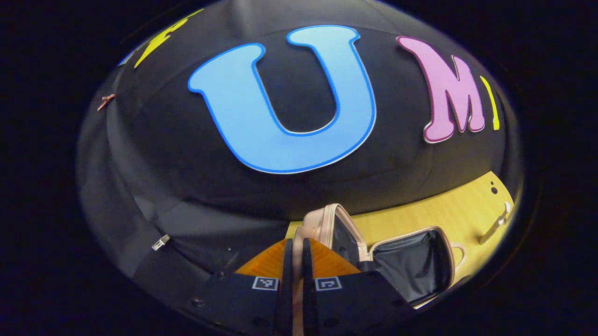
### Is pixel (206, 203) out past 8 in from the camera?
yes

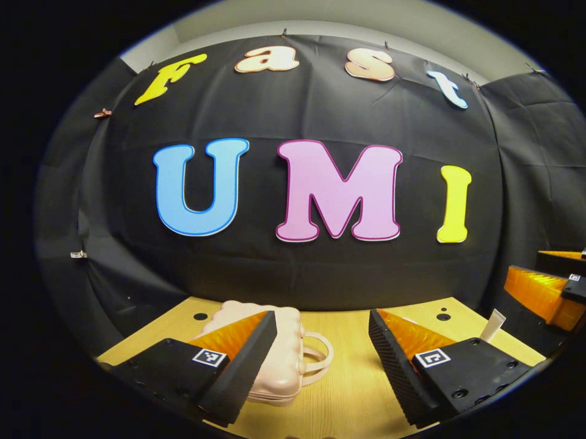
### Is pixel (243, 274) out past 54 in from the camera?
no

